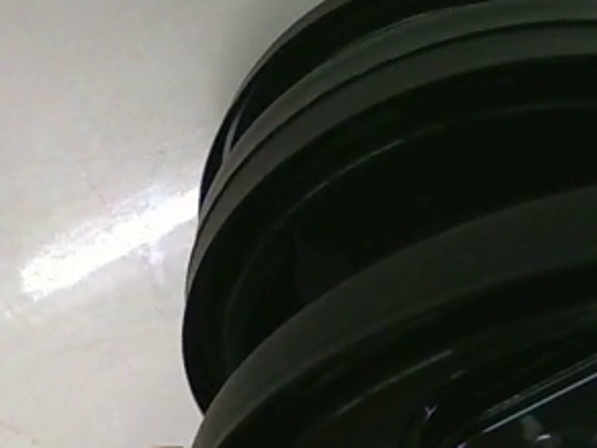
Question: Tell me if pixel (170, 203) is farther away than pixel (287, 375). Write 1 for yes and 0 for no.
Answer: 1

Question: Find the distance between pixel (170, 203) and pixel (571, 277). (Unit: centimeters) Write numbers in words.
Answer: ten centimetres

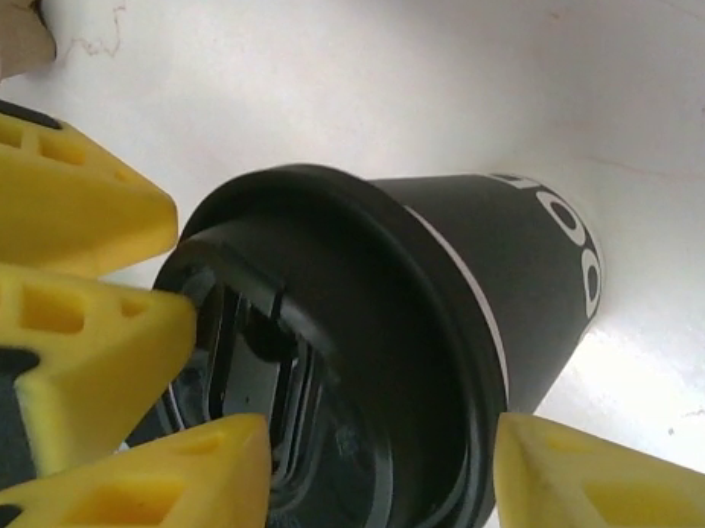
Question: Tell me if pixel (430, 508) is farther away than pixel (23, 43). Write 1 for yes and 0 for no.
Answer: 0

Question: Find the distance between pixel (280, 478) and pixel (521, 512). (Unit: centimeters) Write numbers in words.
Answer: five centimetres

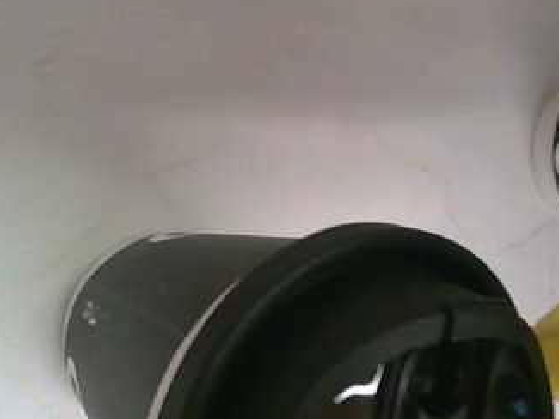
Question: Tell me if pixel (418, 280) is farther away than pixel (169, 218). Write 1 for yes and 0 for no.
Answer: 0

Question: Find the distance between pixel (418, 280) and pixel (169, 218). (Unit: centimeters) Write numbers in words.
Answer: twelve centimetres

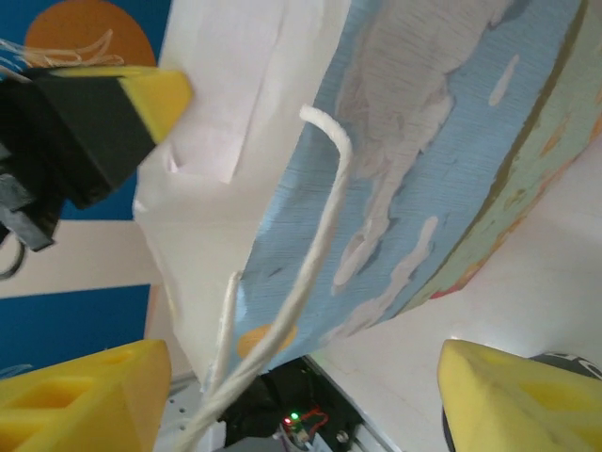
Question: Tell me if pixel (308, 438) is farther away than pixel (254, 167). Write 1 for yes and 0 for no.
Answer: 1

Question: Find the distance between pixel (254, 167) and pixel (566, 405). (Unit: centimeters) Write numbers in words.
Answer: twenty-one centimetres

